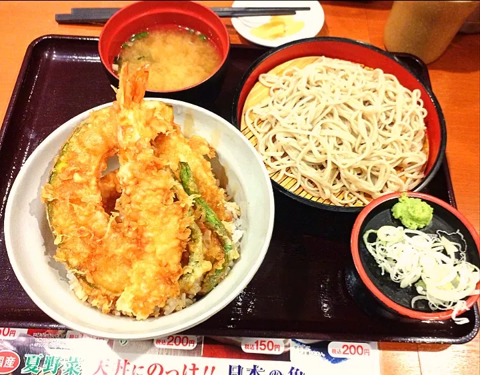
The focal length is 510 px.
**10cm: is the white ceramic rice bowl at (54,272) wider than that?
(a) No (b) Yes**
b

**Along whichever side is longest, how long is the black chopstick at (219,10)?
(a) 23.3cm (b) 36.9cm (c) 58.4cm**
a

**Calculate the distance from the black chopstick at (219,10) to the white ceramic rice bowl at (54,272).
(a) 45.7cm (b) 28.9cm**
b

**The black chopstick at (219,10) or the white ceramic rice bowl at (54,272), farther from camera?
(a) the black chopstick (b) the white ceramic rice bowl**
a

